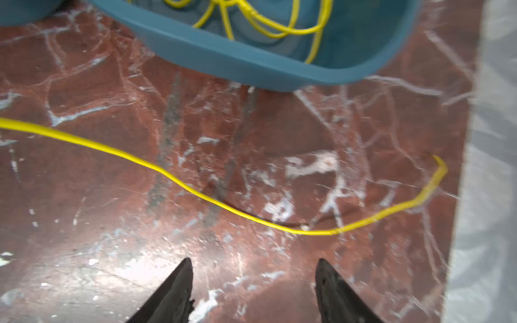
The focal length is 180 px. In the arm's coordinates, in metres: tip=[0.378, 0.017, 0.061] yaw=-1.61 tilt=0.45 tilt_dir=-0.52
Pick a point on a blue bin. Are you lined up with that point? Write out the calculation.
Blue bin: at (369, 27)
Spot straight below the gripper: (235, 224)
Error right in the image ≈ 0.077 m
Error up in the image ≈ 0.126 m
Image right, in the arm's axes = (cos(yaw), sin(yaw)) = (cos(-1.61), sin(-1.61)) = (-0.039, -0.999)
Image up, in the arm's axes = (-sin(yaw), cos(yaw)) = (0.999, -0.039)
Move = error right × image right + error up × image up = 0.077 × (-0.039, -0.999) + 0.126 × (0.999, -0.039) = (0.123, -0.082) m
New position = tip + move = (0.378, 0.017) + (0.123, -0.082) = (0.501, -0.065) m
Distance to move = √(0.123² + (-0.082)²) = 0.148 m
Lined up (within 0.02 m)? 0.148 ≥ 0.02, so no
